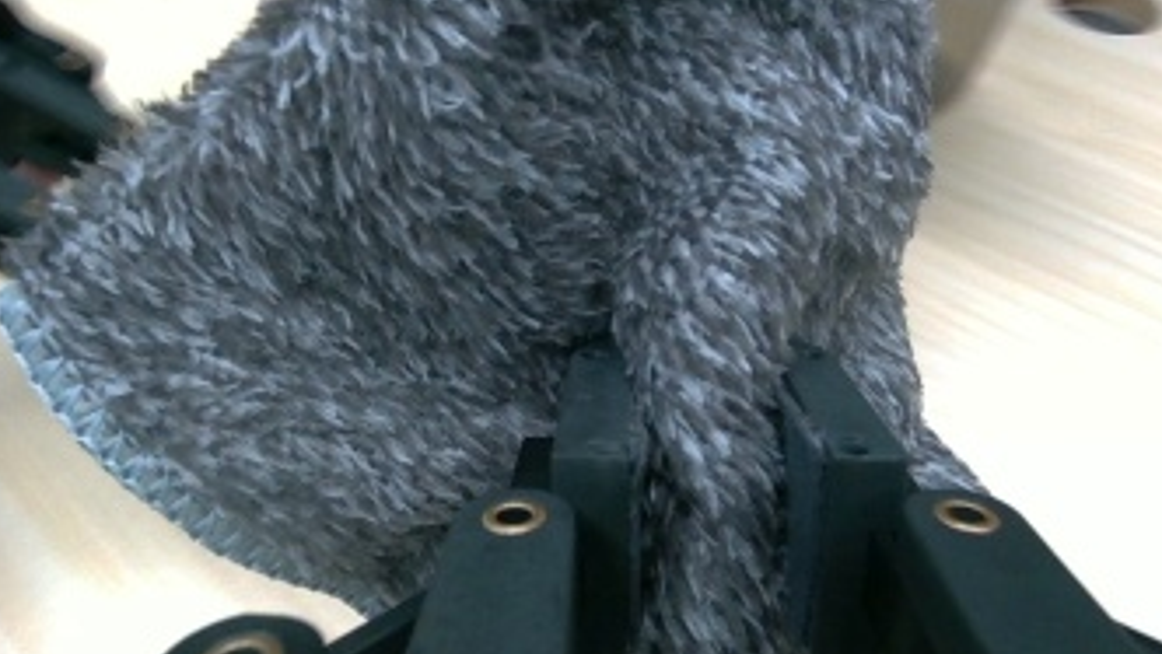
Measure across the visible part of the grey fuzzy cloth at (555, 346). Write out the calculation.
Actual size ≈ 11.7 cm
Endpoints: (15, 346), (908, 346)
Apparent size = 908 - 15 = 893 px
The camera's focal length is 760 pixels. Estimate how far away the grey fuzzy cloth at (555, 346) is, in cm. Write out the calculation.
Depth = focal length × actual size / apparent size = 760 × 11.7 / 893 = 10.0 cm
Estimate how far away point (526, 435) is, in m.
0.10
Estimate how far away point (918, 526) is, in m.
0.07
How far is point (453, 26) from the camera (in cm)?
8.7
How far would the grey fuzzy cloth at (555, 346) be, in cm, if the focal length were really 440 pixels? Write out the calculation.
Depth = focal length × actual size / apparent size = 440 × 11.7 / 893 = 5.8 cm
